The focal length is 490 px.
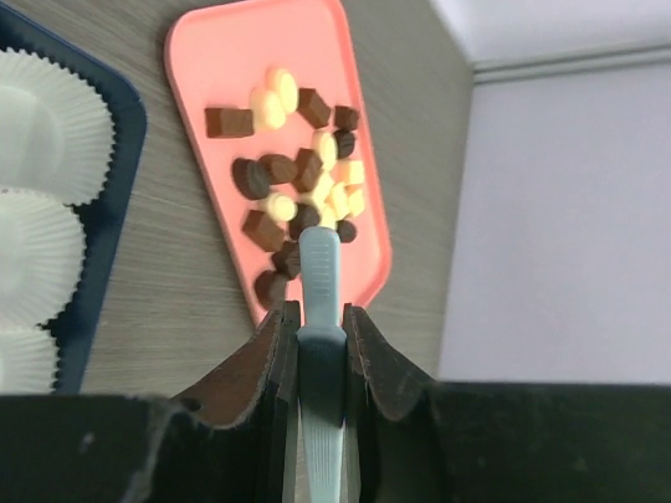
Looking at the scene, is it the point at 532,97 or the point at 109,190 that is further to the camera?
the point at 532,97

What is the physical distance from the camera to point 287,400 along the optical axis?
92 mm

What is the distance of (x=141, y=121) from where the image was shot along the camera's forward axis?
23.2 cm

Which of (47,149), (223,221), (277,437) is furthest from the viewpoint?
(223,221)

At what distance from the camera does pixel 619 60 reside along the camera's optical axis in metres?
0.74

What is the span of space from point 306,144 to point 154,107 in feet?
0.51

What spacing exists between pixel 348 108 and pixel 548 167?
45.8 centimetres

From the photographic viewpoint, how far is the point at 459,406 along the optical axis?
0.03 m

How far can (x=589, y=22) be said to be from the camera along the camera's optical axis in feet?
2.30

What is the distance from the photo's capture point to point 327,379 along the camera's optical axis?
5.03 inches

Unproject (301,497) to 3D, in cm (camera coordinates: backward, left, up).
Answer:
(-45.7, 3.2, -23.3)

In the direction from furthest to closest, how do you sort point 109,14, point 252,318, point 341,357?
point 252,318 > point 109,14 > point 341,357

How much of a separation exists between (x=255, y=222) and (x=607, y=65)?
668mm

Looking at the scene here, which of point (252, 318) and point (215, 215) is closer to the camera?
point (215, 215)

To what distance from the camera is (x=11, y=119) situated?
215 millimetres

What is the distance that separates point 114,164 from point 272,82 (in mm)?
173

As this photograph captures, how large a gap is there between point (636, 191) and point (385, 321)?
432 mm

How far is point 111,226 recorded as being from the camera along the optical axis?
0.23m

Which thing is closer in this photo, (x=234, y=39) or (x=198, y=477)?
(x=198, y=477)

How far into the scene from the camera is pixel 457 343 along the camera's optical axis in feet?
2.62

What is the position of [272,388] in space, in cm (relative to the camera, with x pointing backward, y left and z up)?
(-8.2, 1.1, -2.3)

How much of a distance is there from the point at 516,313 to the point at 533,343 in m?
0.05

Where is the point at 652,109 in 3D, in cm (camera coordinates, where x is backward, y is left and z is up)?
(-71.8, -46.8, 20.9)
